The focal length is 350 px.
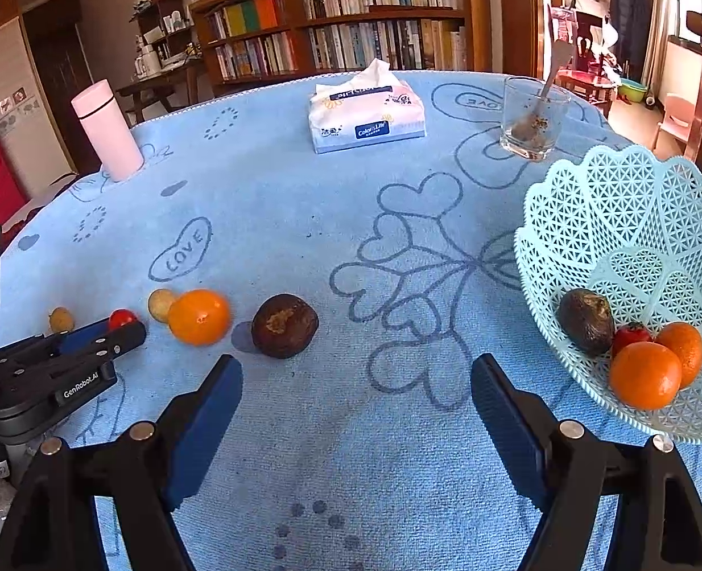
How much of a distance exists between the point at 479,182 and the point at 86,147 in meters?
4.21

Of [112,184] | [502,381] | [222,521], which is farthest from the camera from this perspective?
[112,184]

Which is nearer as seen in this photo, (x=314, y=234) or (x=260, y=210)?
(x=314, y=234)

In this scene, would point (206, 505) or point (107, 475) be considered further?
point (206, 505)

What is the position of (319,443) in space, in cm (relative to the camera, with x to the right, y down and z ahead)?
(-1.6, 8.3, 16.9)

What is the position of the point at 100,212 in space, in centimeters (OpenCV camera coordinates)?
(-32.1, -9.0, 35.8)

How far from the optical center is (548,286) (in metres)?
0.19

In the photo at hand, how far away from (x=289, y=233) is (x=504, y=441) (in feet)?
0.78

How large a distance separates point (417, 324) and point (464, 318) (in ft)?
0.10

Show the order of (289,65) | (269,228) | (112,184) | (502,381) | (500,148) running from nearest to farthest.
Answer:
(502,381) → (269,228) → (500,148) → (112,184) → (289,65)

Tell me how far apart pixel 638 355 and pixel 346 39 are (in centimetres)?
153.6

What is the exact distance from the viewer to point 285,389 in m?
0.19

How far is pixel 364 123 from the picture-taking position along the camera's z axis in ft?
1.13

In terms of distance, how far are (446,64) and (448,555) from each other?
135.0 centimetres

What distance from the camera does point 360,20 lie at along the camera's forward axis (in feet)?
3.66

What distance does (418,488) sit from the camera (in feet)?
0.48

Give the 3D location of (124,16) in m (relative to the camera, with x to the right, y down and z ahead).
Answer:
(-2.198, -2.536, 2.051)

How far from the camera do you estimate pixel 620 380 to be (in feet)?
0.42

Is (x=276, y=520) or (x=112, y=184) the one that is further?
(x=112, y=184)

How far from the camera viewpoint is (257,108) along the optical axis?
46.5cm

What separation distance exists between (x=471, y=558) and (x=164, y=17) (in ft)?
9.58

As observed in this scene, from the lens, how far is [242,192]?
334 millimetres

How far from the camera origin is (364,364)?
19.7cm
